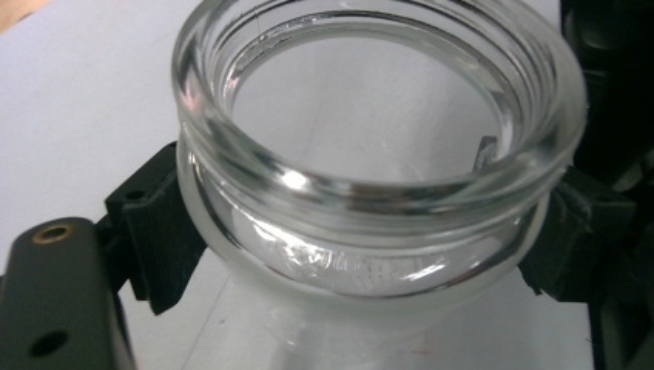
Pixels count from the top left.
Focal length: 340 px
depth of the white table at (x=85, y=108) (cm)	25.8
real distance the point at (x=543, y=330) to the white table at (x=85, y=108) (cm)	34.6
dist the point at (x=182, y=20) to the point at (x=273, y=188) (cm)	32.7
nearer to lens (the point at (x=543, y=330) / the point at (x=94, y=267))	point at (x=94, y=267)
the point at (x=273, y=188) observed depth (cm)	7.1
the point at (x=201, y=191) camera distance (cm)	8.1
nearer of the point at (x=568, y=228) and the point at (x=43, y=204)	point at (x=568, y=228)
